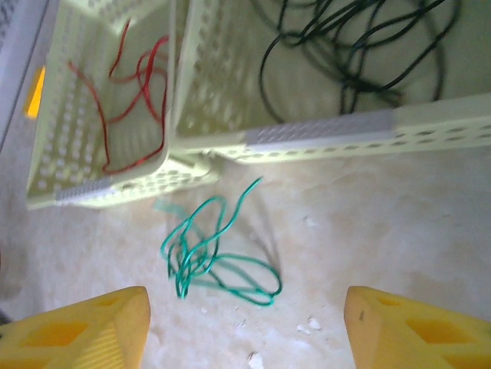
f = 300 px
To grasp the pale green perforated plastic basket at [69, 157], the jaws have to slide left.
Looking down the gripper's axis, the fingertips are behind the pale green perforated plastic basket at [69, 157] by 11 inches.
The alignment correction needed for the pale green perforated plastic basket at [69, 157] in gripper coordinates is 8 inches to the left and 2 inches down.
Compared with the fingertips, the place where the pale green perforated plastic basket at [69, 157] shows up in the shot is higher.
